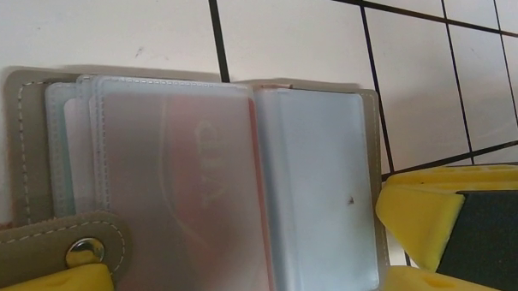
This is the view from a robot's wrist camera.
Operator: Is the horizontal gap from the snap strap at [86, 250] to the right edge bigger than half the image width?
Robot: Yes
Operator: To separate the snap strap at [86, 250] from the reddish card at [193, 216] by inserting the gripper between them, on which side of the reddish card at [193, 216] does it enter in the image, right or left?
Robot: Left
